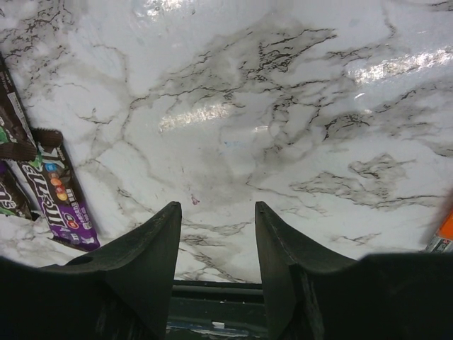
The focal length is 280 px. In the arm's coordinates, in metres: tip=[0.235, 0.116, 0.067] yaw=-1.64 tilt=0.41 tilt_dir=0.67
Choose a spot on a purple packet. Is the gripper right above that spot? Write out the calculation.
Purple packet: at (49, 175)
Spot straight below the gripper: (241, 157)
Gap right in the image ≈ -0.166 m
Gap up in the image ≈ -0.035 m
Image right, in the arm's axes = (cos(yaw), sin(yaw)) = (cos(-1.64), sin(-1.64)) = (-0.069, -0.998)
Image up, in the arm's axes = (-sin(yaw), cos(yaw)) = (0.998, -0.069)
Move = gap right × image right + gap up × image up = -0.166 × (-0.069, -0.998) + (-0.035) × (0.998, -0.069) = (-0.023, 0.168) m
Goal = tip + move = (0.235, 0.116) + (-0.023, 0.168) = (0.212, 0.284) m
Distance to move = √((-0.023)² + 0.168²) = 0.170 m
Lined up (within 0.02 m)? 0.170 ≥ 0.02, so no
